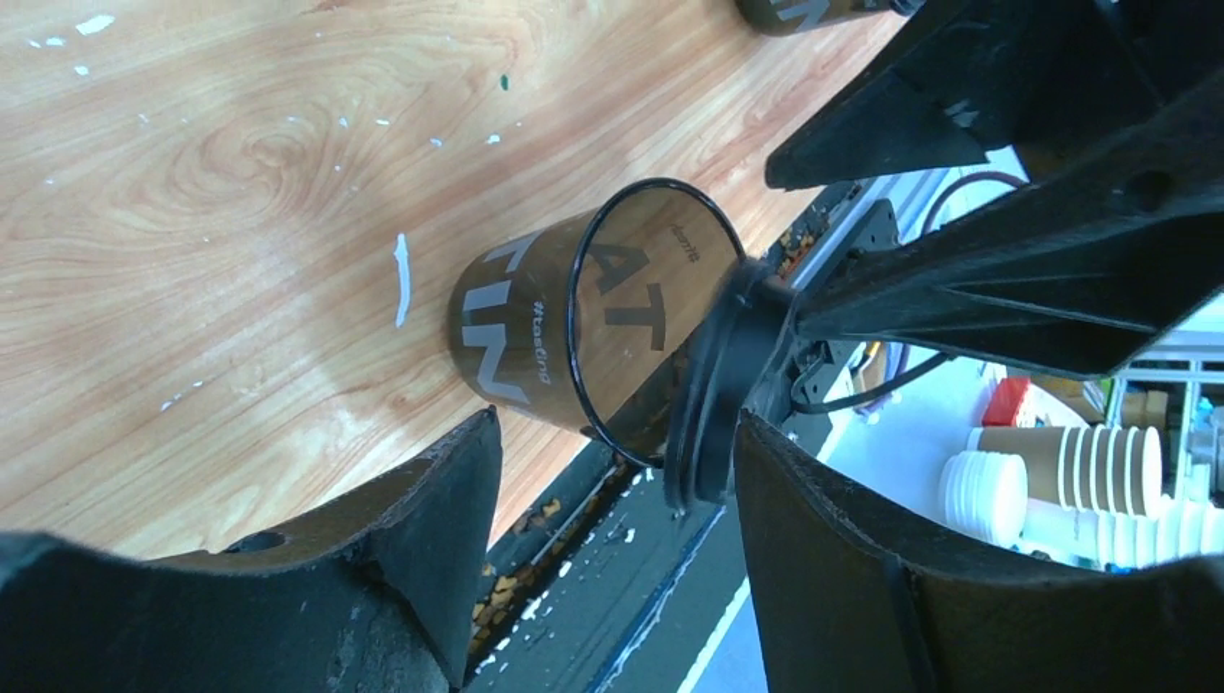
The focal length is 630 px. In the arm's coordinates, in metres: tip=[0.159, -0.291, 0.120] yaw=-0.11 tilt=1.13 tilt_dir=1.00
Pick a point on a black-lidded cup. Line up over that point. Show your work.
Black-lidded cup: pixel (533, 332)
Where the gripper would land: (407, 406)
Error right in the image ≈ 0.002 m
Error up in the image ≈ 0.024 m
Image right, in the arm's axes = (cos(yaw), sin(yaw)) = (cos(-0.11), sin(-0.11)) = (0.994, -0.110)
Image up, in the arm's axes = (-sin(yaw), cos(yaw)) = (0.110, 0.994)
Move = error right · image right + error up · image up = 0.002 · (0.994, -0.110) + 0.024 · (0.110, 0.994) = (0.005, 0.024) m
Goal = tip + move = (0.159, -0.291) + (0.005, 0.024) = (0.164, -0.267) m
Length of the move = √(0.005² + 0.024²) = 0.025 m
Already lined up (within 0.02 m)? 0.025 ≥ 0.02, so no
